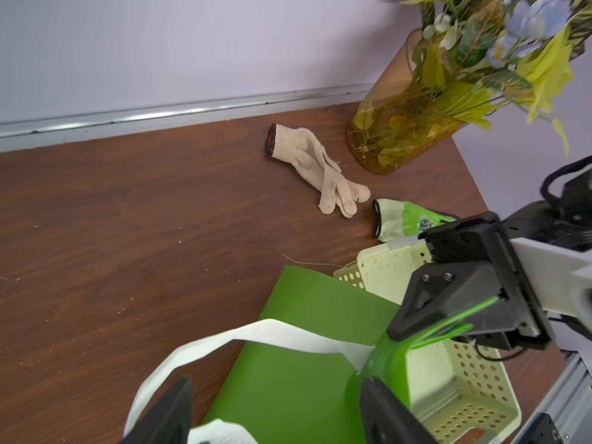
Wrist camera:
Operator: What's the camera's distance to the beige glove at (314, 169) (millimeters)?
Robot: 469 mm
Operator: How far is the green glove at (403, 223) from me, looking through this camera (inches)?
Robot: 20.2 in
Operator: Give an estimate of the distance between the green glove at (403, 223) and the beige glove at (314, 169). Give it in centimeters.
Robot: 20.5 cm
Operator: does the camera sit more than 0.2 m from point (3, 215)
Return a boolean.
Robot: true
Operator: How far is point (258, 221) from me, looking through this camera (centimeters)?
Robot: 40.4 cm
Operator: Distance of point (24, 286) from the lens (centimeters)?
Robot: 25.7 cm
